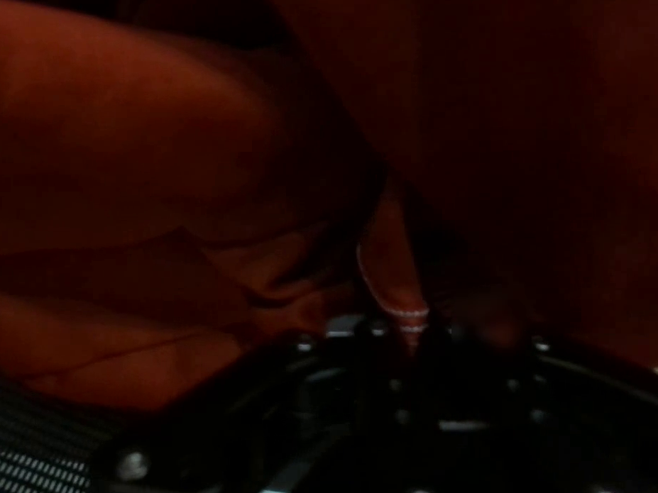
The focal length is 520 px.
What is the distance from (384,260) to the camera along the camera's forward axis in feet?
0.479

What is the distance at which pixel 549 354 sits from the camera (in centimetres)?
12.0

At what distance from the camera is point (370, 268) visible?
5.82 inches

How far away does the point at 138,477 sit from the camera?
80 millimetres

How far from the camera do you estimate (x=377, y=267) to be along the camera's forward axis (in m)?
0.147

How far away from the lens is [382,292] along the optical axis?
14.7 centimetres

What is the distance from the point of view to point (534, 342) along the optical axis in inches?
4.86
